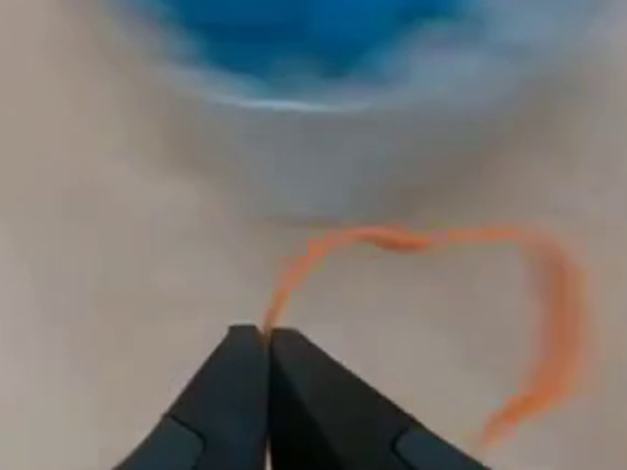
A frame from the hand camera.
If you stretched a string from the point at (x=405, y=350) straight to the point at (x=38, y=385), how long would it be (inches)?
~4.0 inches

What depth would a depth sensor at the camera report for the point at (x=551, y=88) (inches)?
~8.8 inches

i need the depth for the point at (x=114, y=92)
Answer in inches.
~8.7 inches

I'd like the distance from the camera to the point at (x=523, y=324). Answer in inches.
~7.8 inches

From the point at (x=523, y=324), how far is the point at (x=79, y=193) (inches)?
~5.2 inches

